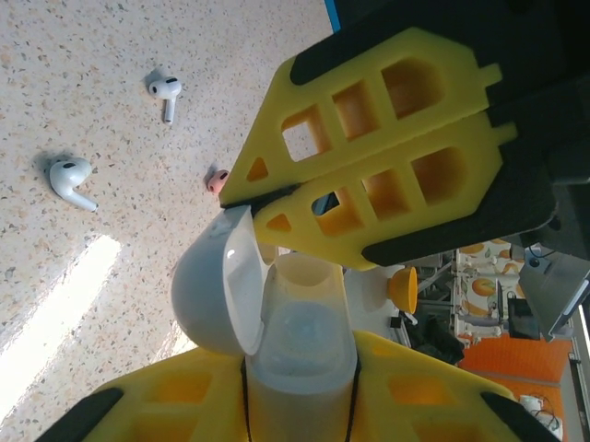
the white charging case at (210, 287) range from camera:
61 millimeters
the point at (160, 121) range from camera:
260 millimeters
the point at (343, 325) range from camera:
77 millimeters
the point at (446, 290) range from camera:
3635 millimeters
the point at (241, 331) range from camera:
65 millimeters
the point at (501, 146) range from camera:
68 millimeters
